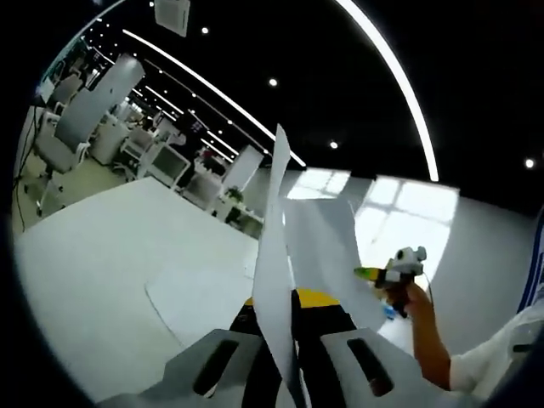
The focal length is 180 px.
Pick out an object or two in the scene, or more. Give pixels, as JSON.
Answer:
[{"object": "papers", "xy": [281, 255]}, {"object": "white worktop", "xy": [110, 264]}]

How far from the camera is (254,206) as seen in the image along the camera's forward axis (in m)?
6.035

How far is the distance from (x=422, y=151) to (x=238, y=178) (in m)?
5.262

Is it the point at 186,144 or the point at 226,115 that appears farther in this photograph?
the point at 226,115

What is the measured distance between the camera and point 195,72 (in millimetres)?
2691

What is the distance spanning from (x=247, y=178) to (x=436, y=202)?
544.6 cm

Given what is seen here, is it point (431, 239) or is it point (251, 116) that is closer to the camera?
point (431, 239)

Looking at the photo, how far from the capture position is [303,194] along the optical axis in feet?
15.328

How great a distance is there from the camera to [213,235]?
25.63 inches

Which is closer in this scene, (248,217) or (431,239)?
(431,239)

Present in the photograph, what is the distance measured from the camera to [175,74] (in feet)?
11.027

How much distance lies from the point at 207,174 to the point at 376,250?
9.126 ft

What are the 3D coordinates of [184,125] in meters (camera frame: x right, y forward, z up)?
(-1.624, 2.241, 1.237)

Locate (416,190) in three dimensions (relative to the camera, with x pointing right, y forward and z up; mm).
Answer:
(2193, 2485, 242)

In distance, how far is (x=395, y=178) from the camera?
291.8 centimetres

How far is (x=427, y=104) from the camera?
4.880ft

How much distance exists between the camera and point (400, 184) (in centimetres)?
280.4

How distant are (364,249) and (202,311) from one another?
290.1cm
